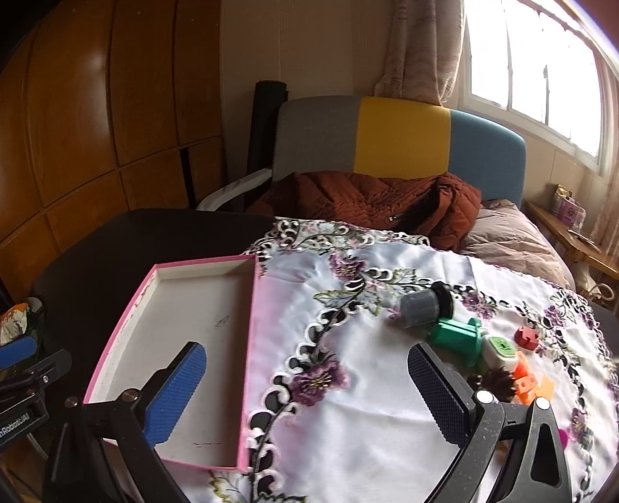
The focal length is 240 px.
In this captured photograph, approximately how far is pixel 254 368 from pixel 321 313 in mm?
118

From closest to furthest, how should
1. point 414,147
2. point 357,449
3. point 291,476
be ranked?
point 291,476, point 357,449, point 414,147

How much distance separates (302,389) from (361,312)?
12.6cm

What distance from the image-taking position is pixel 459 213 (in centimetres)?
59.0

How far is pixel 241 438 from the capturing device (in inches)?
5.39

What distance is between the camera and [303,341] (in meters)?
0.269

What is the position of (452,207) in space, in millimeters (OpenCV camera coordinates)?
(403, -132, 597)

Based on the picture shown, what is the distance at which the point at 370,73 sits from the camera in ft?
3.085

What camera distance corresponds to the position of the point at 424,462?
0.134m

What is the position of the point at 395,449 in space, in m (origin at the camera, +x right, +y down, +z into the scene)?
(0.078, 0.172, 0.151)

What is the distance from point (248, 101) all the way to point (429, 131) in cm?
101.8

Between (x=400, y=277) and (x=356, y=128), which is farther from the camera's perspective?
(x=356, y=128)

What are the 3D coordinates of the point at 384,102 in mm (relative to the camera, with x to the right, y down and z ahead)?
(305, -619, 831)

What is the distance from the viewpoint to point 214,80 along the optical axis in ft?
3.702

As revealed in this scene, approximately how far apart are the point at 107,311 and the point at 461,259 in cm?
66.6

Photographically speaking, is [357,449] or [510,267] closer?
[357,449]

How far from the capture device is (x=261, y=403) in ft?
0.646

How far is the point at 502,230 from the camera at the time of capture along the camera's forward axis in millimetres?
533

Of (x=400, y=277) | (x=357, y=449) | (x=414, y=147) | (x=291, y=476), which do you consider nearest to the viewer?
(x=291, y=476)

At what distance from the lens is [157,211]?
0.673m

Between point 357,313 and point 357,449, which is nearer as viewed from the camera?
point 357,449

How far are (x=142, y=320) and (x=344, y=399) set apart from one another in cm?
29.3

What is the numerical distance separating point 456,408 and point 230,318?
0.911 ft
